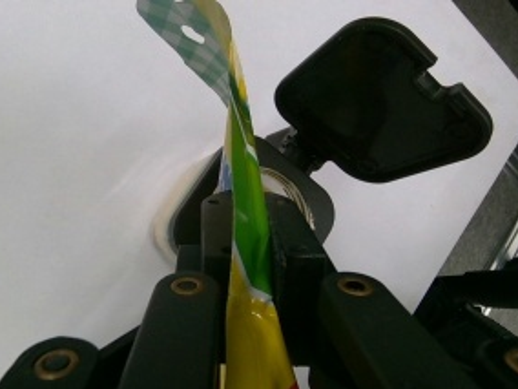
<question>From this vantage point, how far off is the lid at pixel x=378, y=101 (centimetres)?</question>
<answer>15.8 centimetres or so.</answer>
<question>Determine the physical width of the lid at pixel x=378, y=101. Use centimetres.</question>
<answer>That'd be about 7.1 centimetres.</answer>
